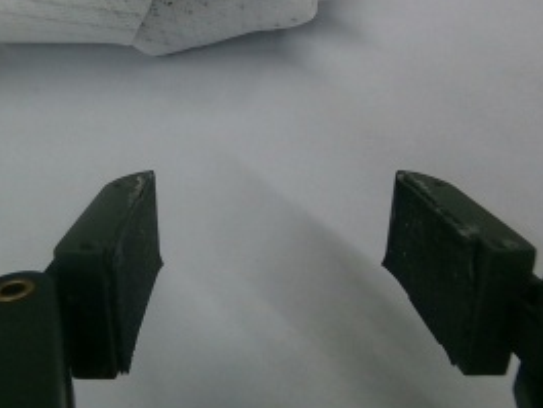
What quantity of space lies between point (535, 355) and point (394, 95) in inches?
4.28

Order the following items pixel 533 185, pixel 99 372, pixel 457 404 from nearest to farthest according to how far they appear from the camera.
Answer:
pixel 99 372 → pixel 457 404 → pixel 533 185

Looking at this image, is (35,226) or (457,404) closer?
(457,404)

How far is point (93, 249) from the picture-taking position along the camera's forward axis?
0.221 ft

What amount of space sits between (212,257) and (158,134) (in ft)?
0.175

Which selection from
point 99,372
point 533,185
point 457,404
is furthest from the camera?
point 533,185

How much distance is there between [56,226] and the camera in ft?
0.492

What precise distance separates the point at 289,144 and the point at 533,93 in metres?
0.084

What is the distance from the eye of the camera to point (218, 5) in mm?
144

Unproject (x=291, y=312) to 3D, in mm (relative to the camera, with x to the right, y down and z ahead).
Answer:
(6, 31, 129)

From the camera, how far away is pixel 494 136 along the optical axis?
0.484ft

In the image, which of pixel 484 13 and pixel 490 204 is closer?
pixel 490 204

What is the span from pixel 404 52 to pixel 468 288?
0.117 metres

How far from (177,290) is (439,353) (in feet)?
0.248

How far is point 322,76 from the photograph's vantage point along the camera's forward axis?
0.165 meters

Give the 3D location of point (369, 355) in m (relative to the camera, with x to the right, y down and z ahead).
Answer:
(0.026, 0.041, 0.122)

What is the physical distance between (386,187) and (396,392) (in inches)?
2.35

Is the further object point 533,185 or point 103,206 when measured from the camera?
point 533,185

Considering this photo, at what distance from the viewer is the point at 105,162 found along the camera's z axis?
15.9cm

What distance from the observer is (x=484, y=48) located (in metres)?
0.164

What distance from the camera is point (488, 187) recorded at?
0.459 ft

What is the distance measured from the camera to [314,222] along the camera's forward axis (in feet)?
0.461

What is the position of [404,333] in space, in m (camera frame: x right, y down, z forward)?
(0.036, 0.035, 0.124)
